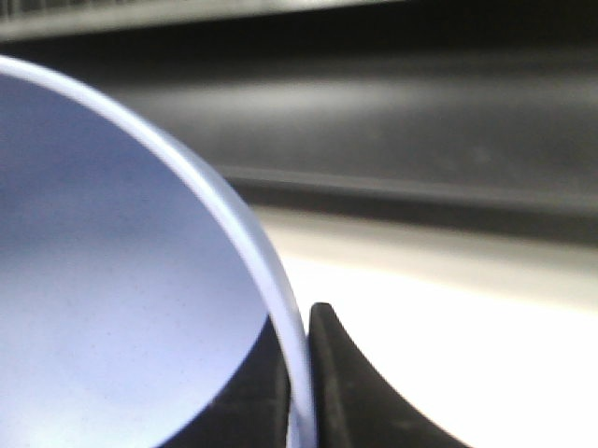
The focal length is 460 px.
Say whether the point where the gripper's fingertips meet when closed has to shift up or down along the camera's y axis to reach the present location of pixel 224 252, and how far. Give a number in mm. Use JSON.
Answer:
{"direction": "up", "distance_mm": 21}

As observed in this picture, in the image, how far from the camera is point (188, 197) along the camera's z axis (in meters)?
0.12

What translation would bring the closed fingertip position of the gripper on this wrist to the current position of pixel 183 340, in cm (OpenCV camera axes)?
(-3.8, 0.7, 2.5)

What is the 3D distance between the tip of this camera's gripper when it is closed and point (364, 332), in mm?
241

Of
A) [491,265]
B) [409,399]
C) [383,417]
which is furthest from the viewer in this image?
[409,399]

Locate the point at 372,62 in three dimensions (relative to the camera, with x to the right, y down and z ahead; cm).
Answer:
(4.5, -9.8, 29.5)

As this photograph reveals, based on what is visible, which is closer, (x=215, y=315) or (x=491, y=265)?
(x=215, y=315)

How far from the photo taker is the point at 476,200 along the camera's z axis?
0.24m

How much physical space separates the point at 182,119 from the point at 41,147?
209 millimetres

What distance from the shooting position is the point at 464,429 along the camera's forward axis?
1.068 feet

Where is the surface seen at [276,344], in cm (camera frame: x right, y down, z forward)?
(-0.5, 2.6, 9.2)

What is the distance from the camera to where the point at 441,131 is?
0.881 feet

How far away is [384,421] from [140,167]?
9.0 cm

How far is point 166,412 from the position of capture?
0.15 m

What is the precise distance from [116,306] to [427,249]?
229 mm

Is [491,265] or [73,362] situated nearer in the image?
[73,362]

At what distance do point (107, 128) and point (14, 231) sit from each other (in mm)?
53

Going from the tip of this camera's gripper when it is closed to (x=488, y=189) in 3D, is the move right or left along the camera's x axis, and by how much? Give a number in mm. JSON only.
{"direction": "right", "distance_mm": 98}

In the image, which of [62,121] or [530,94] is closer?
[62,121]

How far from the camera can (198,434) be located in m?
0.06

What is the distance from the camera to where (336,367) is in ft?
0.27

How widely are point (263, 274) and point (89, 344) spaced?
88mm

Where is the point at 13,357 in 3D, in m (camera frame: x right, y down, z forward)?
(-0.092, 0.046, 0.147)

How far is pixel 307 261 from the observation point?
35.7 centimetres

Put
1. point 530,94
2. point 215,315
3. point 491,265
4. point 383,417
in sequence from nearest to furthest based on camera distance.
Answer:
point 383,417 < point 215,315 < point 530,94 < point 491,265

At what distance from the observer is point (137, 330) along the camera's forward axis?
0.475 ft
